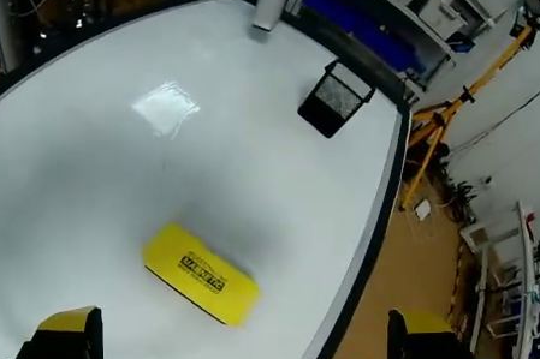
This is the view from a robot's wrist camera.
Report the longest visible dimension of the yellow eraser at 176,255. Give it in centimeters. 11.1 cm
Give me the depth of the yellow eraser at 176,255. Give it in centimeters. 22.1 cm
